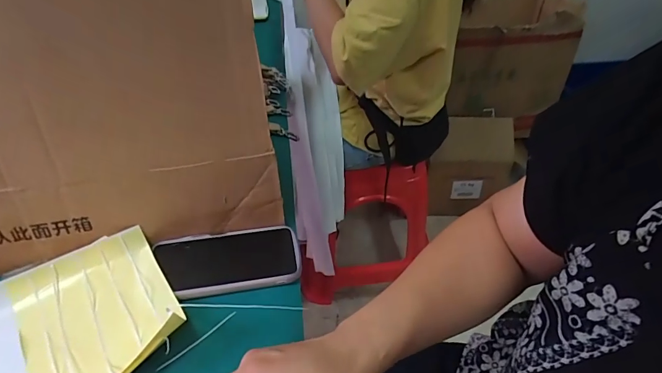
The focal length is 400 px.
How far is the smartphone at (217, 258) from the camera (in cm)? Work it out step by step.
Edge pixels: (159, 268), (298, 248)
Real size across the view: about 16.3 cm
Apparent size = sqrt((298 - 159)^2 + (268 - 248)^2) = 140 px
Depth = focal length * real size / apparent size = 400 * 16.3 / 140 = 46.6 cm
